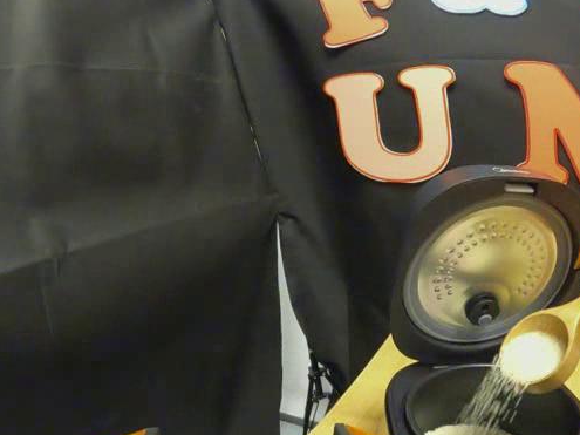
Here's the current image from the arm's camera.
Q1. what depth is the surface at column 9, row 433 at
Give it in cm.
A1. Its depth is about 38.3 centimeters.

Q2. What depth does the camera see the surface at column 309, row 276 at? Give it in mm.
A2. Its depth is about 1135 millimeters.

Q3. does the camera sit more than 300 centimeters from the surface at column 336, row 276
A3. no

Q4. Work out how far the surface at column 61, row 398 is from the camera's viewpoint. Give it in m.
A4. Somewhere near 0.488 meters.

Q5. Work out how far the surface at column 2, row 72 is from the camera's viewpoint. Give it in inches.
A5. Maybe 16.9 inches.

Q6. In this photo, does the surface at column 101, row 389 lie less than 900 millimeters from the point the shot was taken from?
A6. yes

